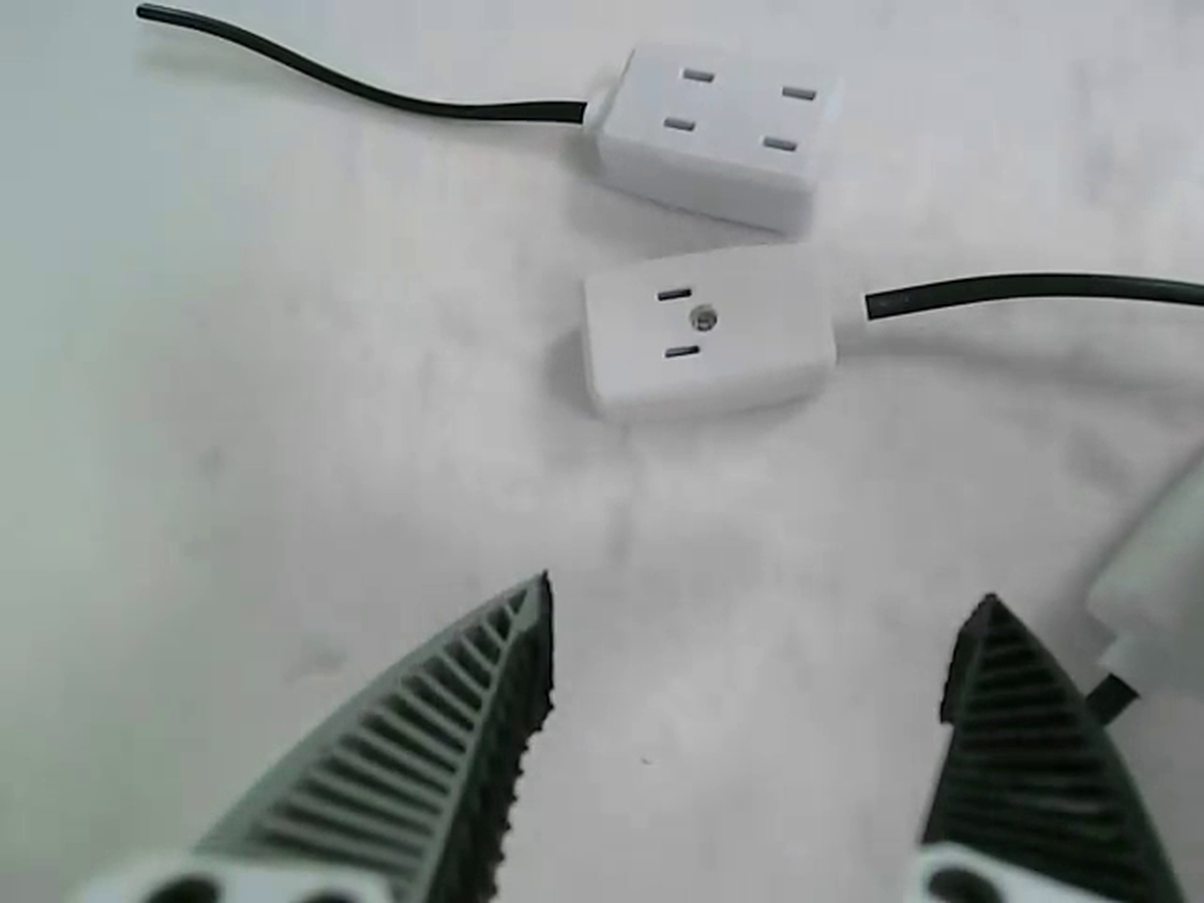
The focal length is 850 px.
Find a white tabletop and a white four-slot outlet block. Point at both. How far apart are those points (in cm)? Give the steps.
White tabletop: pixel (285, 473), depth ≈ 17.8 cm
White four-slot outlet block: pixel (715, 128), depth ≈ 16.4 cm
Gap in the image plane ≈ 11.0 cm
Depth gap = 17.8 − 16.4 = 1.4 cm
Straight-line distance = √(gap in the image plane² + depth gap²) = √(11.0² + 1.4²) = 11.1 cm
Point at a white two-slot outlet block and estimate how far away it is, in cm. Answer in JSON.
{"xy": [706, 337], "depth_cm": 15.8}
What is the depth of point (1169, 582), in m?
0.14
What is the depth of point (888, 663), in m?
0.15
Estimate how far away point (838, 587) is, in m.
0.16
